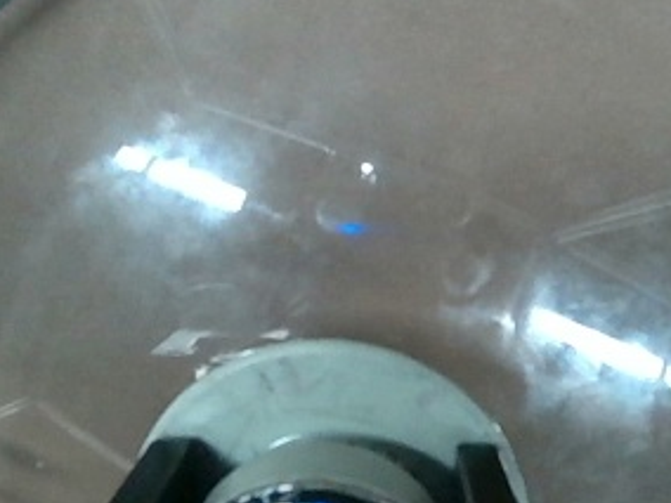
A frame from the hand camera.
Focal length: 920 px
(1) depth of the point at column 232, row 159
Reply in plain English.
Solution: From the viewpoint of this photo, the point at column 232, row 159 is 189 mm away.
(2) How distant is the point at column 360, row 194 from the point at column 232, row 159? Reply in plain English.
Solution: The point at column 232, row 159 and the point at column 360, row 194 are 27 mm apart.
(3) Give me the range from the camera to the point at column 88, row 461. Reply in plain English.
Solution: The camera sees the point at column 88, row 461 at a depth of 209 mm.
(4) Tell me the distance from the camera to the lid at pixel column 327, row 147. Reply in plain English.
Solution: The lid at pixel column 327, row 147 has a depth from the camera of 186 mm.
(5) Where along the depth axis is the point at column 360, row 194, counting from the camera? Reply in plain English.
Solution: From the viewpoint of this photo, the point at column 360, row 194 is 188 mm away.
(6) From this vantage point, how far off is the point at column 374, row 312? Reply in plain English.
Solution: The camera sees the point at column 374, row 312 at a depth of 193 mm.
